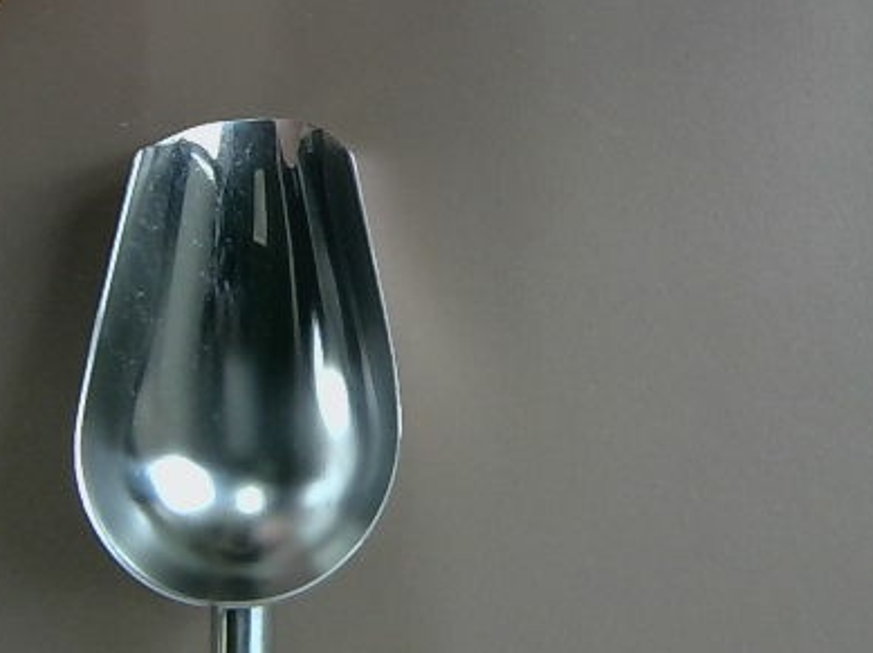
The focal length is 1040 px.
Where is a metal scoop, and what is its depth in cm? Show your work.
Location: (241, 422)
Endpoints: (82, 403), (396, 461)
Span in the image = √((396 − 82)² + (461 − 403)²) = 319 px
Real span ≈ 9.8 cm
Depth = focal length × real span / span in the image = 1040 × 9.8 / 319 = 31.9 cm
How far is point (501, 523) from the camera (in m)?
0.344
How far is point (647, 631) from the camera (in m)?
0.341
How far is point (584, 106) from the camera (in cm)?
34.1
